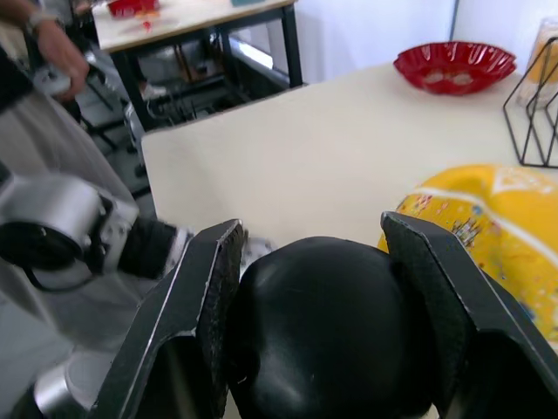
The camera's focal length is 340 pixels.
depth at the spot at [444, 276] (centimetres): 6.5
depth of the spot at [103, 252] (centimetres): 29.9
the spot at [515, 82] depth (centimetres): 67.6
